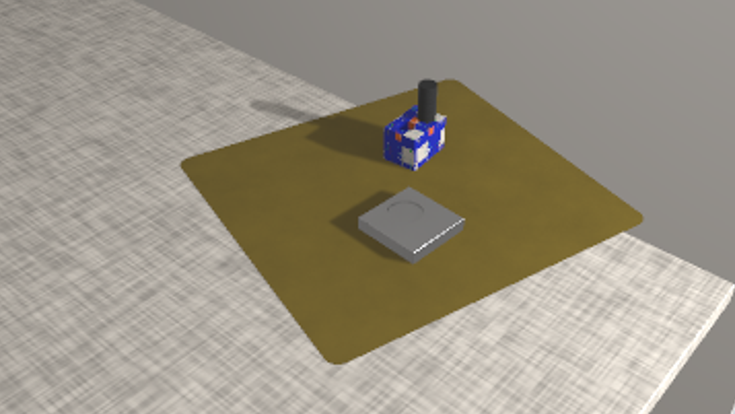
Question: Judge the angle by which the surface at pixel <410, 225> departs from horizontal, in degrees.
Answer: 6

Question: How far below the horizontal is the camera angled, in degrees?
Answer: 38

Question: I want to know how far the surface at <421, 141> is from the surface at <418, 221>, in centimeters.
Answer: 13.7

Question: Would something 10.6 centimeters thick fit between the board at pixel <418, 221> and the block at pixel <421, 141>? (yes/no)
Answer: No

